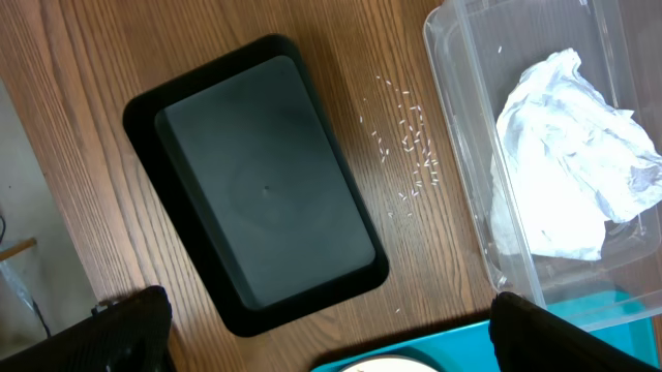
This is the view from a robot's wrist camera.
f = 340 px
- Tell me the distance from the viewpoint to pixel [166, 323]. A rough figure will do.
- 10 cm
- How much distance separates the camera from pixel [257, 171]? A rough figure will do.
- 37 cm
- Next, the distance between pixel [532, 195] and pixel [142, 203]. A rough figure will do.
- 42 cm
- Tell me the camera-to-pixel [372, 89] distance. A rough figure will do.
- 36 cm
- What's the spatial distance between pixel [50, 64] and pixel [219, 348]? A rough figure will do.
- 37 cm
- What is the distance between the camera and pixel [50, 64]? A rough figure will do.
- 36 cm
